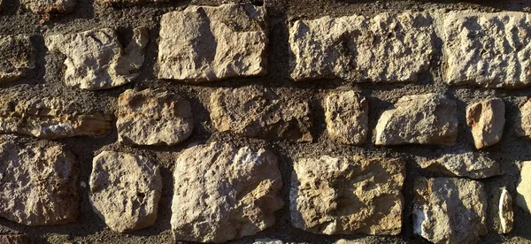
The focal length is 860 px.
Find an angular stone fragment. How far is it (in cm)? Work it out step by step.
Position in the image: (362, 47)
Edge pixels: (291, 50), (433, 43)
Size in pixels = sqrt((433 - 291)**2 + (50 - 43)**2) = 142 px
Physical size ~ 31.0 cm
Depth = focal length * physical size / size in pixels = 860 * 31.0 / 142 = 187.7 cm
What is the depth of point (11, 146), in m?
2.013
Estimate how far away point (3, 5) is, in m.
2.049
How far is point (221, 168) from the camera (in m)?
1.921
